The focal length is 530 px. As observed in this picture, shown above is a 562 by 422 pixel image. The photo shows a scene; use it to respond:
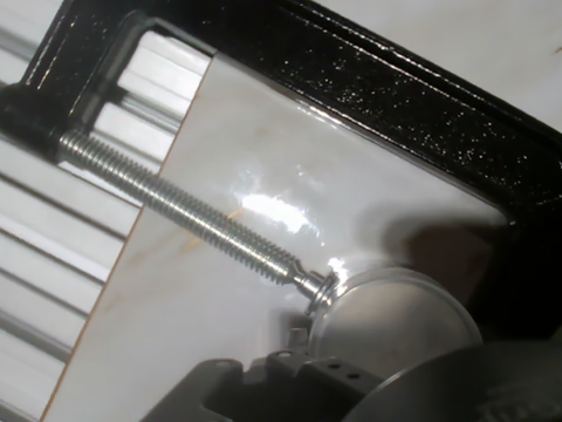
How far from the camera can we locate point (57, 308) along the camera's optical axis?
0.957 ft

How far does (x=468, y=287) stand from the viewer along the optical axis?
26.9 cm

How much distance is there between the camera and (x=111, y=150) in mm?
280

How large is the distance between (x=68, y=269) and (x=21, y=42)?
12.6cm

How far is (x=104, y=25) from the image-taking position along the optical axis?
0.28 m

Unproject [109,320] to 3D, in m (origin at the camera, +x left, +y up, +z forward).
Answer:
(0.091, -0.058, 0.286)

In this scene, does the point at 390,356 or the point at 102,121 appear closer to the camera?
the point at 390,356

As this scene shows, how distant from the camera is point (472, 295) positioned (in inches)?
10.55

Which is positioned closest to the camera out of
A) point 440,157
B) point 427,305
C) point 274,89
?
point 427,305

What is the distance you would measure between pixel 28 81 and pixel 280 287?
165 millimetres

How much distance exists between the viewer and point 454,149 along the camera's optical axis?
0.840ft

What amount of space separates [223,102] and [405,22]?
105 mm

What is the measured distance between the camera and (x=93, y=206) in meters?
0.29

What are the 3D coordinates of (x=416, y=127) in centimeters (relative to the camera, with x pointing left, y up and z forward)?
(-6.7, 4.1, 25.9)

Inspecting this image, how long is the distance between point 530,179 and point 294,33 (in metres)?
0.14

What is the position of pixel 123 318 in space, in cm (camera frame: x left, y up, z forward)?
(8.4, -5.7, 28.6)

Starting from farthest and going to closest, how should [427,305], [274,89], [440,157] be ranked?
1. [274,89]
2. [440,157]
3. [427,305]

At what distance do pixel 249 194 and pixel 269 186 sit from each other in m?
0.01

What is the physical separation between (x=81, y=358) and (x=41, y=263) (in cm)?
5.6

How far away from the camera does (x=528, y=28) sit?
0.27m

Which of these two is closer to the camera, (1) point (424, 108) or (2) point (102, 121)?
(1) point (424, 108)

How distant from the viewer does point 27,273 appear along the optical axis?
0.29 m

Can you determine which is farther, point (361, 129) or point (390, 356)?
point (361, 129)
